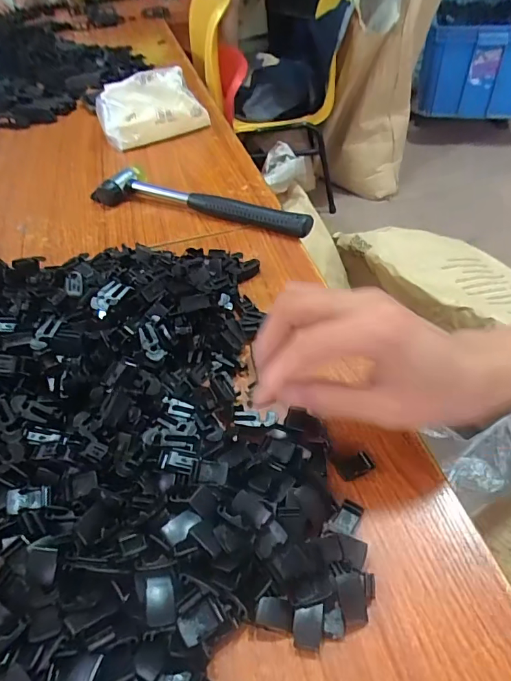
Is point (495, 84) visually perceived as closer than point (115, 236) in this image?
No

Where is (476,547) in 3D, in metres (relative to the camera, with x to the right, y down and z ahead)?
(0.109, 0.102, 0.222)

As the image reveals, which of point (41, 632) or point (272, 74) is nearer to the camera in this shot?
point (41, 632)

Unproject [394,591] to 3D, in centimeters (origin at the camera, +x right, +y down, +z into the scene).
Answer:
(6.5, 11.7, 21.0)

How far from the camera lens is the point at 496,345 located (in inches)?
9.57

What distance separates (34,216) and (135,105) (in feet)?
0.713

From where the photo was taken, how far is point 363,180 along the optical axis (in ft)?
5.307

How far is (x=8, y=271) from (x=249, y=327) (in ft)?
0.612

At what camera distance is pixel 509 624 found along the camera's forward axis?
0.199 metres

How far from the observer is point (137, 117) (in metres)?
0.603

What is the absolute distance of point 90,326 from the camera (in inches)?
11.71

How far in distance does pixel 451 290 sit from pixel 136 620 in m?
0.748

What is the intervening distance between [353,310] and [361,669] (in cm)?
15.7

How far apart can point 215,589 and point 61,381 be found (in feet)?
0.492

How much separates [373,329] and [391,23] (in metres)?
1.517

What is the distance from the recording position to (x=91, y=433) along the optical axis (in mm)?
254

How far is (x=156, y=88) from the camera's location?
0.587 metres

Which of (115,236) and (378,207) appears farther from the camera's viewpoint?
(378,207)

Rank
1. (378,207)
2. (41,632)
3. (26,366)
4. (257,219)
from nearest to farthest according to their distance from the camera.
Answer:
1. (41,632)
2. (26,366)
3. (257,219)
4. (378,207)

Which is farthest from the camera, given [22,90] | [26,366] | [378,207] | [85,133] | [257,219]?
[378,207]

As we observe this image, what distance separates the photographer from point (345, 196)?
163.9 cm

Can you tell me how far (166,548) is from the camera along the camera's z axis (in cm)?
21.1

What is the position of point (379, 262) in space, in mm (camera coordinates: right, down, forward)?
(233, -146, 852)
